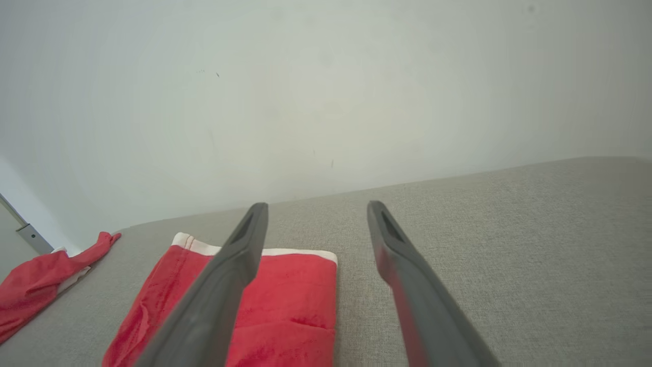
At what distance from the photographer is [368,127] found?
20.94 inches

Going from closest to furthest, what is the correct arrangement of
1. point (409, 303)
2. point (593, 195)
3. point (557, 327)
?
point (409, 303)
point (557, 327)
point (593, 195)

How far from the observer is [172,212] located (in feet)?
2.531

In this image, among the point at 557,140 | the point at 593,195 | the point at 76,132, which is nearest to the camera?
the point at 593,195

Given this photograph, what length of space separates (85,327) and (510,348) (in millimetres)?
456

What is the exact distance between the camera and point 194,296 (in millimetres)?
65

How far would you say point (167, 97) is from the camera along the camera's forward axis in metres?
0.582

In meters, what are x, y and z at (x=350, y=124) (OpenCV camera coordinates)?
(0.048, -0.168, 0.536)

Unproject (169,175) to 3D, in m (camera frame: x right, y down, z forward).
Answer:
(-0.451, -0.079, 0.699)

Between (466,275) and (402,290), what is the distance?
0.185 m

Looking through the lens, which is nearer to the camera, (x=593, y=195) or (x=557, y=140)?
(x=593, y=195)

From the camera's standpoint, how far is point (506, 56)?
1.392 ft

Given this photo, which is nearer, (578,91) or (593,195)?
(593,195)

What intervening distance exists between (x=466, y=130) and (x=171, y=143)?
0.704m

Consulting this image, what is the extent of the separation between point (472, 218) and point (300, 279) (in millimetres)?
209

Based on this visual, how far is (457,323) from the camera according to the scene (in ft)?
0.198

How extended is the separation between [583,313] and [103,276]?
600 millimetres

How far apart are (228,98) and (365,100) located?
30.5 cm

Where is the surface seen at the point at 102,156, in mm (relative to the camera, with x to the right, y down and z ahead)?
(-673, -138, 716)

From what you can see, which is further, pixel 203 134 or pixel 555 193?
pixel 203 134

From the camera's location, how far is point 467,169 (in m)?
0.533

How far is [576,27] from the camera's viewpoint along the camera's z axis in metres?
0.383

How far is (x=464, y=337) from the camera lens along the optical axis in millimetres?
57
